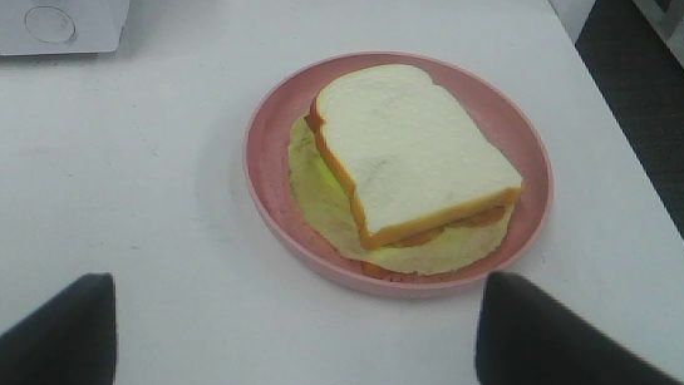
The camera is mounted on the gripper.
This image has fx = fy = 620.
depth from camera for the round pink plate at pixel <275, 118>
Answer:
46.5 cm
Is the gripper pointing at the sandwich at pixel <413, 156> tightly enough, meaning within 5 cm? Reply YES or NO.
Answer:
NO
Sideways distance, fingertips to the round pink plate at pixel <275, 118>?
Answer:
Left 1.1 cm
How far is it, along the gripper's heading, from the fingertips to the sandwich at pixel <413, 156>?
Answer:
27.5 cm
